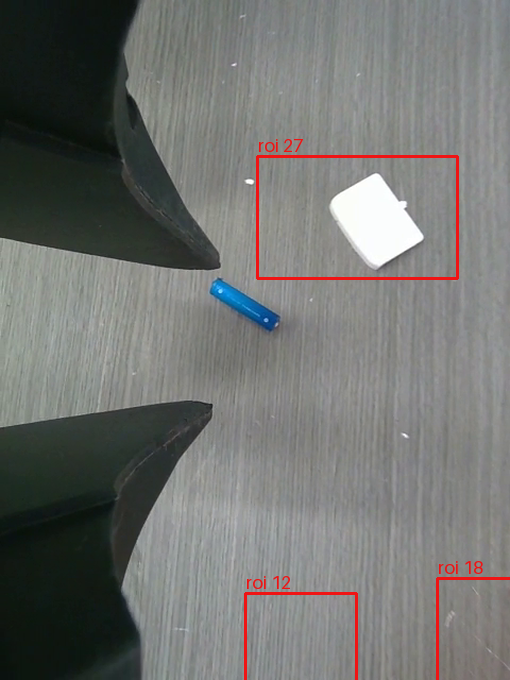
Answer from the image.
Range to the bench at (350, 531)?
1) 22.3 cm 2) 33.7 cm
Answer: 1) 22.3 cm
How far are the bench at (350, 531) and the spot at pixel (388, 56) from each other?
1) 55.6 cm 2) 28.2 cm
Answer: 2) 28.2 cm
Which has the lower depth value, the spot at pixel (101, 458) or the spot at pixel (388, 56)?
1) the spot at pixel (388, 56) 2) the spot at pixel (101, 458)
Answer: 2) the spot at pixel (101, 458)
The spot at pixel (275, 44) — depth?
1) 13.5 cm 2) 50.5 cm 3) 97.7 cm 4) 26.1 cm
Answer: 4) 26.1 cm
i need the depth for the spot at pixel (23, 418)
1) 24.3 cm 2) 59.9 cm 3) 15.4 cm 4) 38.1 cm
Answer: 1) 24.3 cm
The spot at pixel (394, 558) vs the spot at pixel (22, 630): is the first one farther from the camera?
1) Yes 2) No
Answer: 1) Yes
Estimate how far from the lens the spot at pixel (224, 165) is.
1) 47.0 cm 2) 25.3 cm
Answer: 2) 25.3 cm
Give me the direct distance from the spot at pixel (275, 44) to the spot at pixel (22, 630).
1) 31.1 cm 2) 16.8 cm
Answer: 1) 31.1 cm
